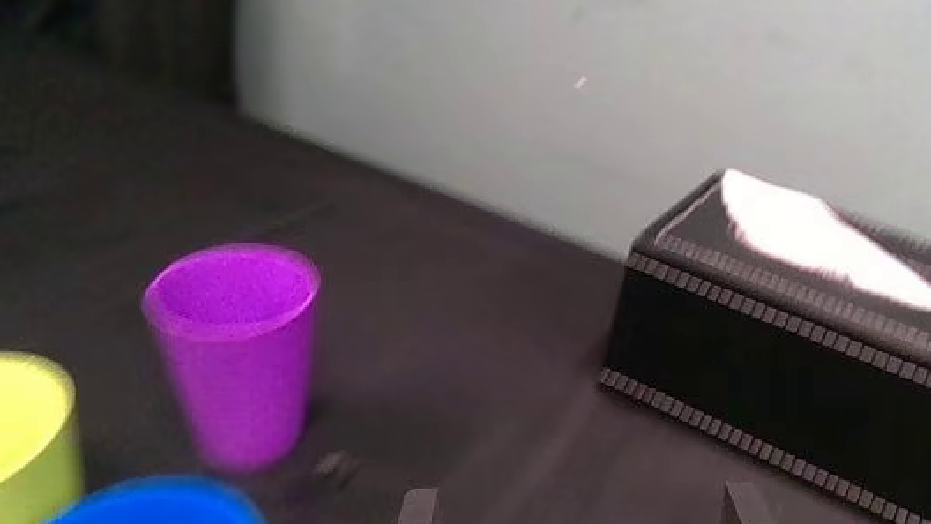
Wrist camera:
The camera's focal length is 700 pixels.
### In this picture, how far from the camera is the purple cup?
31.6 cm

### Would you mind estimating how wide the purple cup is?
5.7 cm

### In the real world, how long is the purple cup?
9.9 cm

